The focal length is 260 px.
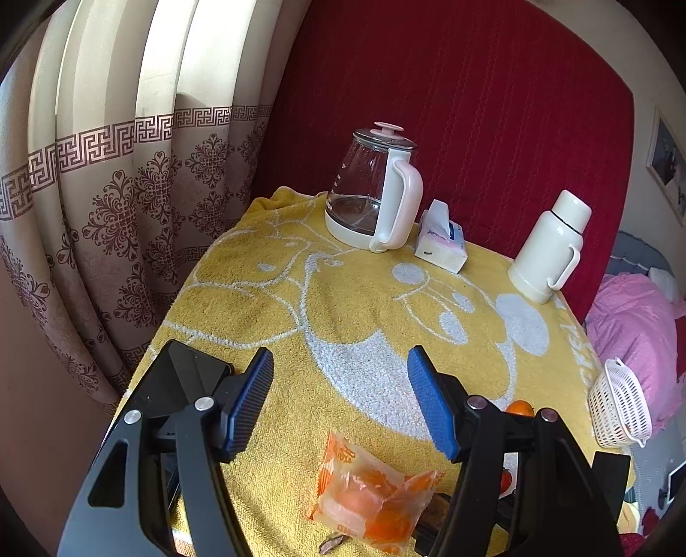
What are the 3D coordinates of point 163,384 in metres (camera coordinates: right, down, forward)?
(-0.152, 0.088, 0.178)

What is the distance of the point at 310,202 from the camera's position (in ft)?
1.522

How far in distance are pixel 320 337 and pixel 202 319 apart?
13.0cm

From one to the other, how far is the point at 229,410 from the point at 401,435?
0.646 ft

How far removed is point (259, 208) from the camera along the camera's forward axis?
0.448 m

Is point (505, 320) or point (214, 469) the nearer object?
point (214, 469)

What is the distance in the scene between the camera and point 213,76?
42.7 centimetres

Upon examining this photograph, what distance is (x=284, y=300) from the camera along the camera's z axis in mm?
305

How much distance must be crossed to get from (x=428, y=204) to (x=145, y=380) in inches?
38.98

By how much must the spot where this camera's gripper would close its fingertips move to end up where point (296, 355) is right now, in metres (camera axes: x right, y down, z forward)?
(-0.043, 0.037, 0.121)

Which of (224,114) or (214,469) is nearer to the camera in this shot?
(214,469)

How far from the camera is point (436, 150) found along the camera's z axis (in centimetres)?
84.5

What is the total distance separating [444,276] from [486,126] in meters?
0.770

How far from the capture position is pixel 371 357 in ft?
0.906

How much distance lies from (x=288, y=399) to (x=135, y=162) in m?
0.469

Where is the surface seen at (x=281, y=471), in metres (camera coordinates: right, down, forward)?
(-0.045, 0.145, 0.161)

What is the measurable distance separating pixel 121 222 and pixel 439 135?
983 mm

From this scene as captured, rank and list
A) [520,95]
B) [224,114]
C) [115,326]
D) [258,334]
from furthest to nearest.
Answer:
[520,95], [224,114], [115,326], [258,334]

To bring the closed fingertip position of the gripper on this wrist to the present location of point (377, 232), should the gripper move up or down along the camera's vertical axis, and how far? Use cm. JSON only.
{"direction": "up", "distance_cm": 11.3}

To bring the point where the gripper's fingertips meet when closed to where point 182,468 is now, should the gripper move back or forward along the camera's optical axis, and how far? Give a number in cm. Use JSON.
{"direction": "back", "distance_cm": 8.8}

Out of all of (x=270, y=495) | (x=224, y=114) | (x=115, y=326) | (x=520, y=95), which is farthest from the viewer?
(x=520, y=95)

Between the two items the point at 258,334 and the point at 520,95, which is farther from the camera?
the point at 520,95

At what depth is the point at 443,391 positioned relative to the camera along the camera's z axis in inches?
3.24

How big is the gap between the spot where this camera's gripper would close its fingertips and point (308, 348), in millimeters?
140

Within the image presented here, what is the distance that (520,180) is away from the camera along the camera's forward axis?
817 millimetres

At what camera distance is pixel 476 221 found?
925mm

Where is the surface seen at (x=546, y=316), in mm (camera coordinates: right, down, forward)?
(423, 70, 418)
